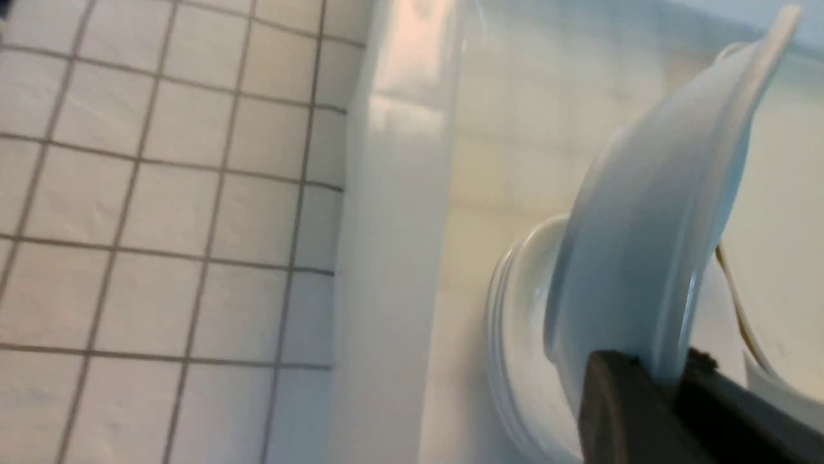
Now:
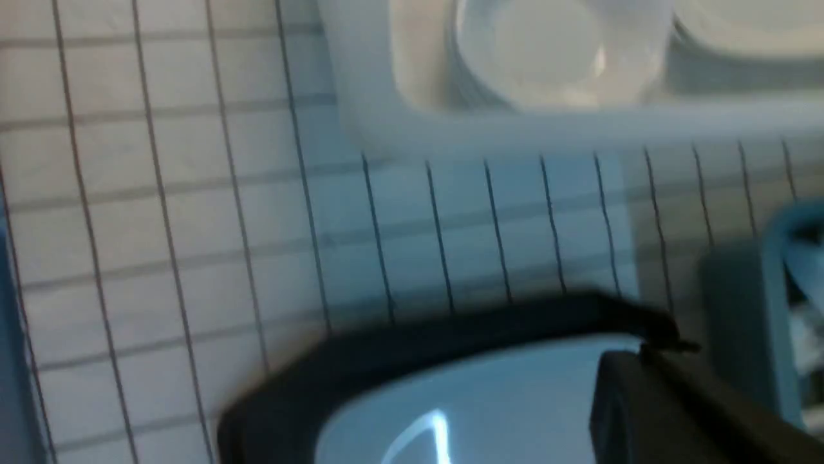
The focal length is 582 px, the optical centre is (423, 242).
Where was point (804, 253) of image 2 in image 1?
out of view
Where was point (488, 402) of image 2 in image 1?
out of view
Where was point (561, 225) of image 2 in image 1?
out of view
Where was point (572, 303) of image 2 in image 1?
out of view
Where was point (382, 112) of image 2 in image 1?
out of view
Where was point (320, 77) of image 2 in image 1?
[329, 363]
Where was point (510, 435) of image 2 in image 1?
out of view
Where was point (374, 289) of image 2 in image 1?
out of view
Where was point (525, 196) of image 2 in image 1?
out of view
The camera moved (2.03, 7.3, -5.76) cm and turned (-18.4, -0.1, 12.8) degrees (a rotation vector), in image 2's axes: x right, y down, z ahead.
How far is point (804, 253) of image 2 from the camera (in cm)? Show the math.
Same point in image 1: out of view, so can't triangulate
Estimated depth ≈ 41.3 cm
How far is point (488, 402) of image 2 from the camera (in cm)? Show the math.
Same point in image 1: out of view, so can't triangulate
Estimated depth ≈ 36.9 cm
